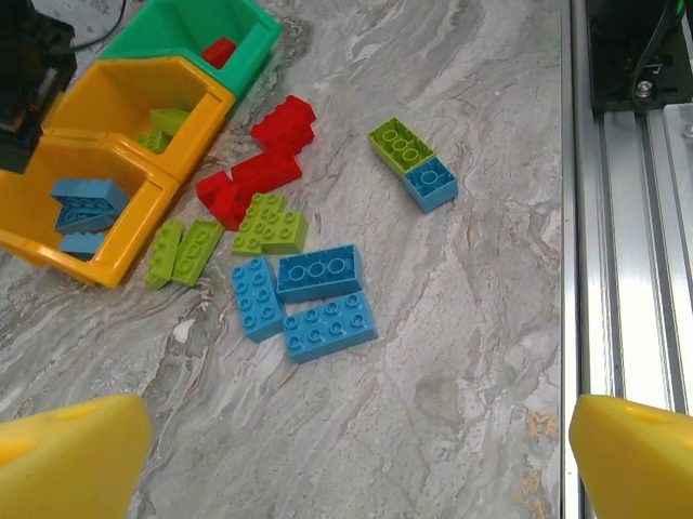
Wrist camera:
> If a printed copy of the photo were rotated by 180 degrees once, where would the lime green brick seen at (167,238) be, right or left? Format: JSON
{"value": "right"}
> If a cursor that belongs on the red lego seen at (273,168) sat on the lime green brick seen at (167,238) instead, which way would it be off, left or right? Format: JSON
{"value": "left"}
